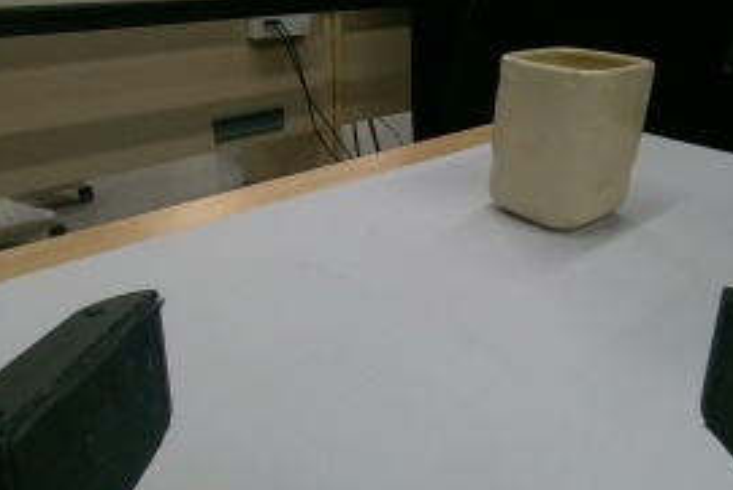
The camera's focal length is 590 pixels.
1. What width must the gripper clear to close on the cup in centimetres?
9.8 cm.
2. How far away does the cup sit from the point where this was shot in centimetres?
36.6 cm.
